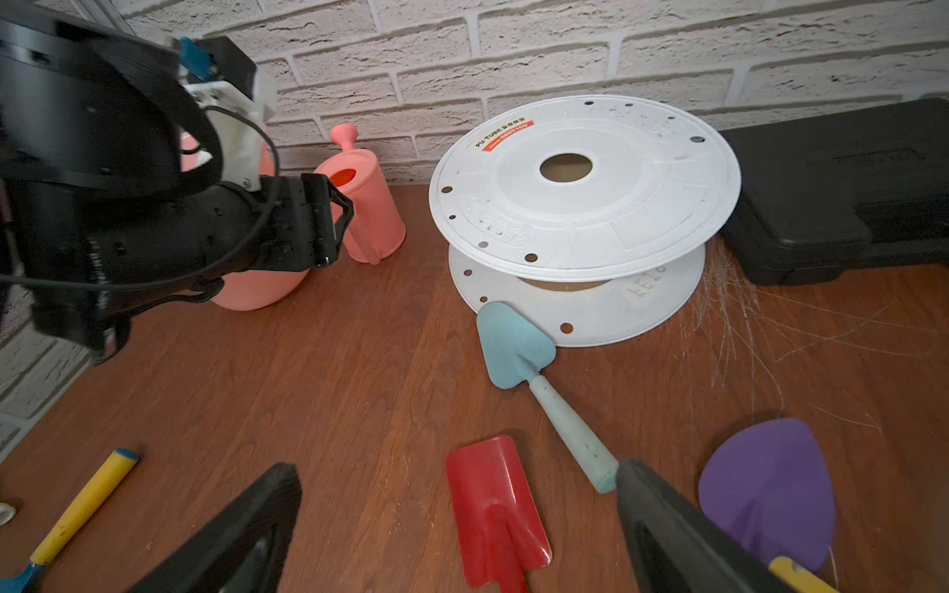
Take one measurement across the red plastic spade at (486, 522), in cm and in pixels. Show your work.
Physical size ≈ 6.5 cm
Opposite edges: (458, 531), (535, 507)
Size in pixels = √((535 - 458)² + (531 - 507)²) = 81 px
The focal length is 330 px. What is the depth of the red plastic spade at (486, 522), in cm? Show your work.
Distance = focal length · physical size / size in pixels = 330 · 6.5 / 81 = 26.5 cm
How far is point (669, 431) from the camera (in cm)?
28.2
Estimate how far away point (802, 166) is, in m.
0.328
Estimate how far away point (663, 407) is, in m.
0.294
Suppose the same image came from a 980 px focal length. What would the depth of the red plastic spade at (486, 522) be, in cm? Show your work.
Distance = focal length · physical size / size in pixels = 980 · 6.5 / 81 = 78.6 cm
